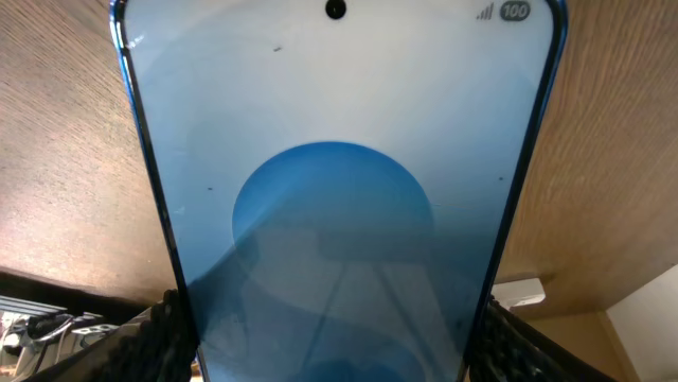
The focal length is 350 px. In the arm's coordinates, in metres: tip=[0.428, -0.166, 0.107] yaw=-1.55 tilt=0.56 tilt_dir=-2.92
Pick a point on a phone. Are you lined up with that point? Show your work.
Phone: at (337, 115)
Spot straight below the gripper: (336, 313)
Error right in the picture ~ 0.003 m
Error up in the picture ~ 0.054 m
Picture right, in the arm's axes = (cos(yaw), sin(yaw)) = (cos(-1.55), sin(-1.55)) = (0.021, -1.000)
Picture up, in the arm's axes = (-sin(yaw), cos(yaw)) = (1.000, 0.021)
Move = error right * picture right + error up * picture up = 0.003 * (0.021, -1.000) + 0.054 * (1.000, 0.021) = (0.054, -0.002) m
Goal = tip + move = (0.428, -0.166) + (0.054, -0.002) = (0.482, -0.168) m
Length of the move = sqrt(0.054**2 + (-0.002)**2) = 0.054 m
Lined up (within 0.02 m)? 0.054 >= 0.02, so no
